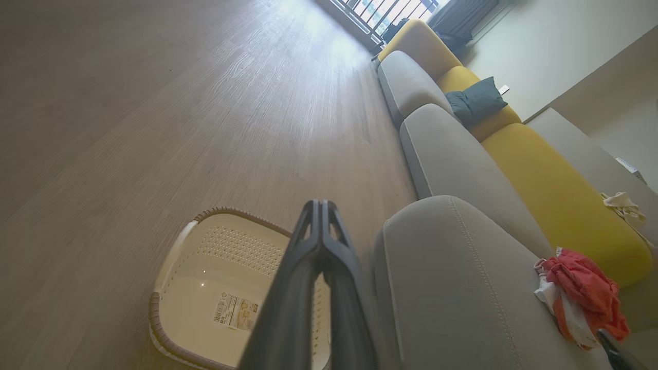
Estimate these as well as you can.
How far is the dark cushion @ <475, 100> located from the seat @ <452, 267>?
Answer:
approx. 165.5 centimeters
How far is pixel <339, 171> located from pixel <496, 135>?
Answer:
approx. 129.2 centimeters
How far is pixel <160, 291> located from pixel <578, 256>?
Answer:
approx. 80.6 centimeters
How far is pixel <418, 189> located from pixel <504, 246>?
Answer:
approx. 72.9 centimeters
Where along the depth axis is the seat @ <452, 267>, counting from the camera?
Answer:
approx. 54.4 centimeters
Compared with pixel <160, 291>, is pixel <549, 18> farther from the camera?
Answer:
yes
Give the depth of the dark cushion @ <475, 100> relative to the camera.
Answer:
approx. 178.6 centimeters
